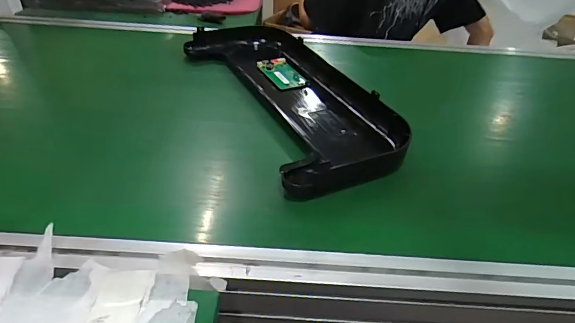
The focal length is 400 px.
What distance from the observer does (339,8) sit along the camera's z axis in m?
1.101

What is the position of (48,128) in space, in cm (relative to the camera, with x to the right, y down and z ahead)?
(-62.6, -8.7, 104.7)

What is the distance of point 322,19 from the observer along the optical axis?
3.696 feet

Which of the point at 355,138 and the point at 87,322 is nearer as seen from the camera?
the point at 87,322

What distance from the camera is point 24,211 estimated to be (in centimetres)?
106.5

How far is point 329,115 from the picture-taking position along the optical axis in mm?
665

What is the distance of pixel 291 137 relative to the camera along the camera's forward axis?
1.948 feet

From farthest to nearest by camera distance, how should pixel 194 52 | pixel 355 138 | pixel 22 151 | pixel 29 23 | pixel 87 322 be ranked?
pixel 22 151, pixel 29 23, pixel 194 52, pixel 355 138, pixel 87 322

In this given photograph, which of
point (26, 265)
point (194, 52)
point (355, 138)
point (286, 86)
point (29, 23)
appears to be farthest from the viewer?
point (29, 23)

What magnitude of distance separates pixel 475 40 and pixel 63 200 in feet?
4.479

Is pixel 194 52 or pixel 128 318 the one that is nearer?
pixel 128 318

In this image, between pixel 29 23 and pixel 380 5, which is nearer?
pixel 29 23

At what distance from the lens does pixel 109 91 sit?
1.049 m

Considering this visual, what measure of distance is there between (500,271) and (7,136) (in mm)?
1148

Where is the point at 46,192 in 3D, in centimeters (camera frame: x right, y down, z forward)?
(-65.5, 8.4, 108.7)

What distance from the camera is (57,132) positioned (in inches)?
42.01

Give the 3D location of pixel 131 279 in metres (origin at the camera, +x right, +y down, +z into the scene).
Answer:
(-0.144, 0.109, 0.369)

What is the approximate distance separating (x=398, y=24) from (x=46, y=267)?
3.446 feet

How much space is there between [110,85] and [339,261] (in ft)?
2.821

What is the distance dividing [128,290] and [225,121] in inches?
34.30

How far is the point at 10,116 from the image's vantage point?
3.396 ft

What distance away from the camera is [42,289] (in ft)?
1.167

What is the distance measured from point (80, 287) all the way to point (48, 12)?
33.52 inches
